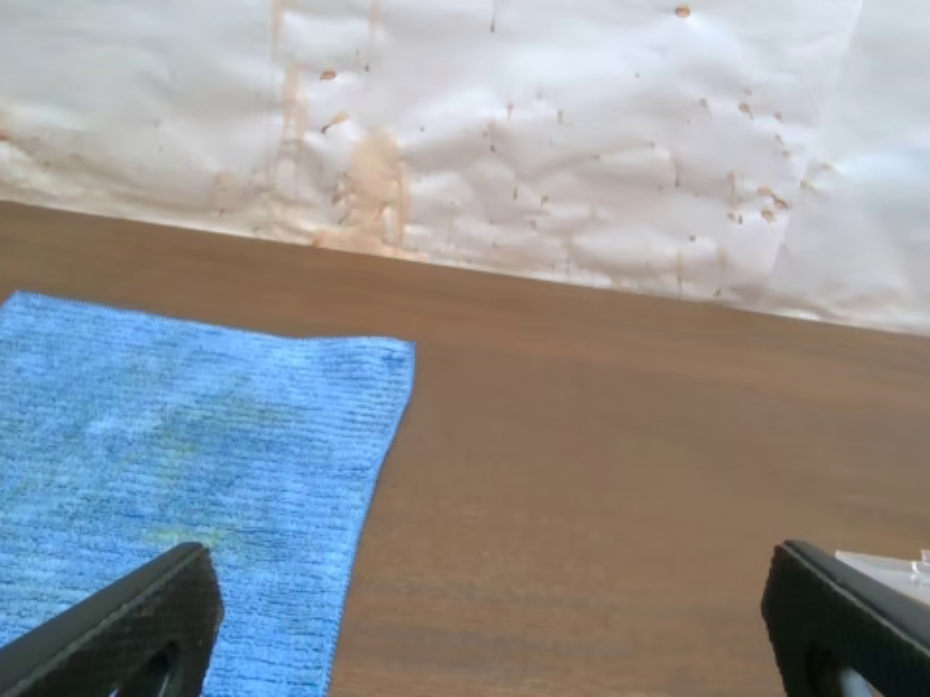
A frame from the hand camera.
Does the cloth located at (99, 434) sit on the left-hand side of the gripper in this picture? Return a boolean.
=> true
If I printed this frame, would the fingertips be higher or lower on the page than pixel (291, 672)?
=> higher
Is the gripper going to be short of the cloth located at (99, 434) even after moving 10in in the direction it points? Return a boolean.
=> false
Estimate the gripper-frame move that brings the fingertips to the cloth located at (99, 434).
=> left: 8.6in; down: 4.6in; forward: 7.8in
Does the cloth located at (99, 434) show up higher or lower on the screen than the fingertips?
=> higher
